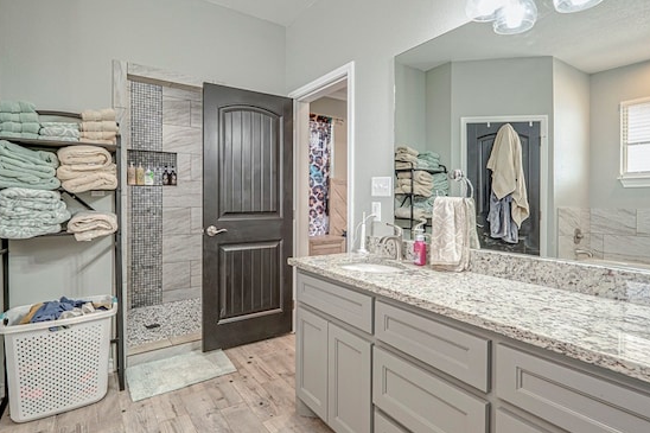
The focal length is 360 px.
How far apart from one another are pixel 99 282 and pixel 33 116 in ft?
3.67

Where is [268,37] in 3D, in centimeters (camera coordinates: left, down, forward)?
(51, -162, 321)

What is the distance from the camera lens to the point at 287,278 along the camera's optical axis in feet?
10.4

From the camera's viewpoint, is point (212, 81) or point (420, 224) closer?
point (420, 224)

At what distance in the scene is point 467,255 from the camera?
5.67 feet

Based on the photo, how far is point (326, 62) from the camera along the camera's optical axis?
109 inches

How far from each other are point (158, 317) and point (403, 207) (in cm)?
296

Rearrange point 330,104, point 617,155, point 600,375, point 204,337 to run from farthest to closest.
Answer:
point 330,104 > point 204,337 > point 617,155 > point 600,375

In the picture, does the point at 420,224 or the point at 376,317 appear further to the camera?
the point at 420,224

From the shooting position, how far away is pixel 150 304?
4025 mm

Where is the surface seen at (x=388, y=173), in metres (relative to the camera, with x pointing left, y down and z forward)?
(-0.40, -0.27, 2.22)

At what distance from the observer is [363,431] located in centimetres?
151

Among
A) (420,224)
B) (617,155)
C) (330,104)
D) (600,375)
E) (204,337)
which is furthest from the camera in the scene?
(330,104)

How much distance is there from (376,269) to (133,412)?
5.30 feet

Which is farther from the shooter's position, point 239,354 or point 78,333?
point 239,354

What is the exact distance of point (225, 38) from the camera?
2.97 metres

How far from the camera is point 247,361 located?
2716 millimetres

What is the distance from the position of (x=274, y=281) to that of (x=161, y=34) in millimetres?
2138

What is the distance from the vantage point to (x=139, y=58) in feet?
8.45

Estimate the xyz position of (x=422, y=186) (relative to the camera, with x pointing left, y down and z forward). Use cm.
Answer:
(-55, -17, 199)

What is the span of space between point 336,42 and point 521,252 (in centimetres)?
197

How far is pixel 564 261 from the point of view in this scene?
55.8 inches

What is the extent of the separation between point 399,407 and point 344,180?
11.8ft
